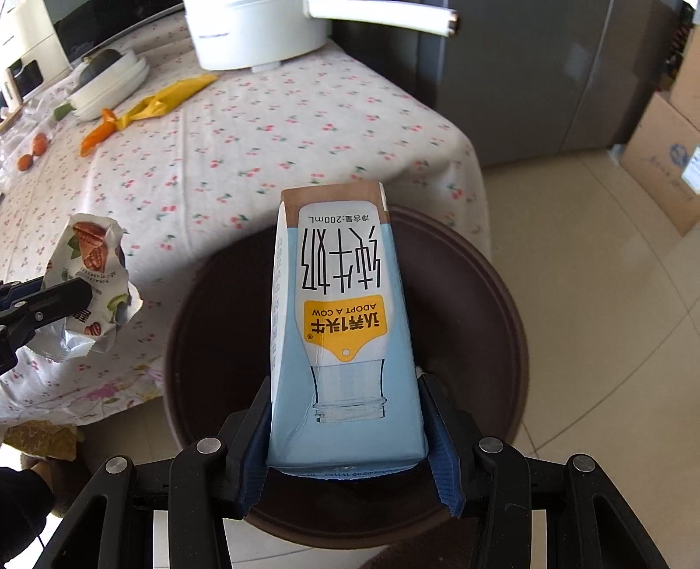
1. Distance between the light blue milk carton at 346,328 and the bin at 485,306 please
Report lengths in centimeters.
approx. 16.9 centimeters
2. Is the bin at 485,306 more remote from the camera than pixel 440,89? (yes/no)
no
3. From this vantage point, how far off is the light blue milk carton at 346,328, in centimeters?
approx. 9.6 centimeters
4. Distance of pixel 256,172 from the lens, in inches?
approx. 9.5 inches
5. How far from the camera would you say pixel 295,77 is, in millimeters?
approx. 352 millimeters
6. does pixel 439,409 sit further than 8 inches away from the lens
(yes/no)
no
